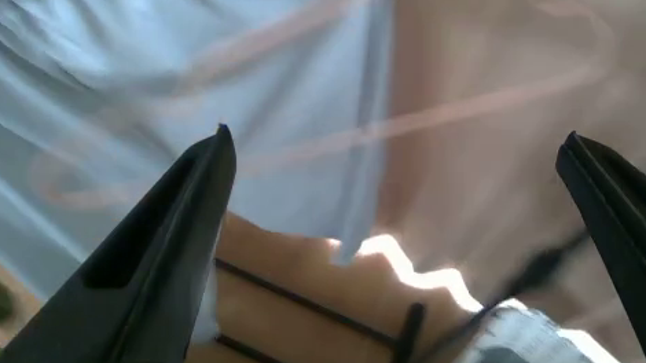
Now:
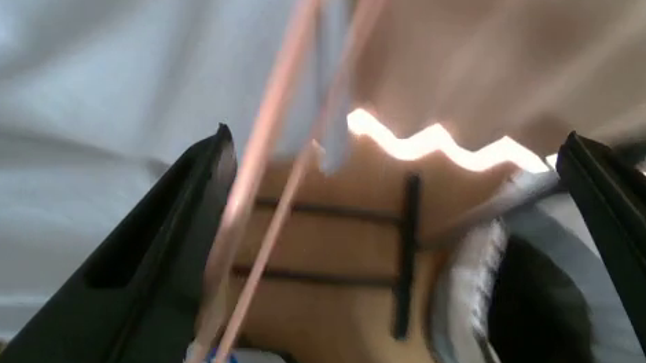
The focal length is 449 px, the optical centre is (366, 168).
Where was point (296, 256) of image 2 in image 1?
[288, 349]
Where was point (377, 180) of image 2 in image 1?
[383, 299]
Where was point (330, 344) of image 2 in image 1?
out of view
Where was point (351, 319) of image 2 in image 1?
out of view
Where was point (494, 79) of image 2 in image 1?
[505, 229]
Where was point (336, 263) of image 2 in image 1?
out of view
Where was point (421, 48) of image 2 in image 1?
[444, 186]
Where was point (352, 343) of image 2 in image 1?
out of view
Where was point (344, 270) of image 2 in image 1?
out of view
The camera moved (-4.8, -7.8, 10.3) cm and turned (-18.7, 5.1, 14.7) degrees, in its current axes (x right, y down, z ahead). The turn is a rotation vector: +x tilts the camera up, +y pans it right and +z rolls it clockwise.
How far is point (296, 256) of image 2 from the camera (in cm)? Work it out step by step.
In image 1: (288, 349)
Lens distortion: small
With the camera's turn undone = (288, 349) rotated by (18.7, -5.1, -14.7) degrees = (282, 214)
Parallax in y = 214 - 256 = -42 px
Pixels from centre = 214 - 168 = 46 px
Depth = (focal length * move down - pixels from centre * move ahead) / parallax = (449 * (-7.8) - 46 * 10.3) / (-42) = (-3502.2 - 473.8) / (-42) = -3976 / (-42) = 94.7 cm
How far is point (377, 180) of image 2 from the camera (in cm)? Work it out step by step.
In image 1: (383, 299)
Lens distortion: small
With the camera's turn undone = (383, 299) rotated by (18.7, -5.1, -14.7) degrees = (356, 147)
Parallax in y = 147 - 180 = -33 px
Pixels from centre = 147 - 168 = -21 px
Depth = (focal length * move down - pixels from centre * move ahead) / parallax = (449 * (-7.8) - (-21) * 10.3) / (-33) = (-3502.2 - (-216.3)) / (-33) = -3285.9 / (-33) = 99.6 cm
